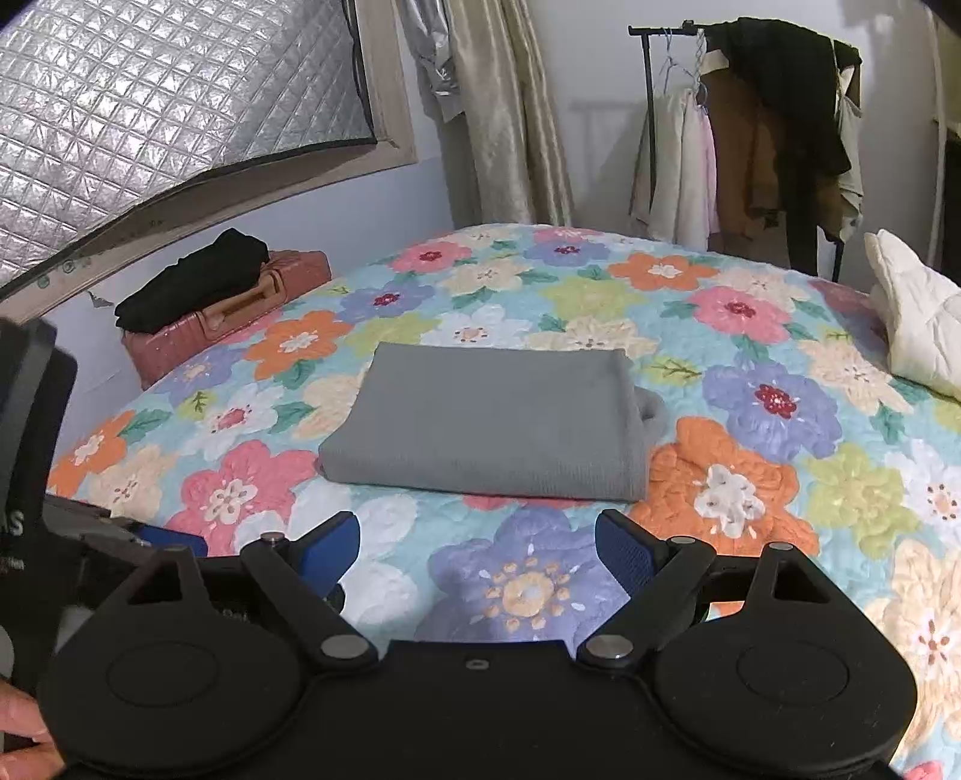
Which is the closer of the two, the grey waffle-knit garment @ <493, 420> or the clothes rack @ <751, 132>?

The grey waffle-knit garment.

Between the pink suitcase @ <241, 306> and the clothes rack @ <751, 132>, what's the distance? A rough figure will do.

~119 centimeters.

Next: overall length of the grey waffle-knit garment @ <493, 420>. A rough figure will do.

~28 centimeters.

In this image, which is closer: the folded black garment @ <193, 279> or the floral bedspread @ <751, 360>?

The floral bedspread.

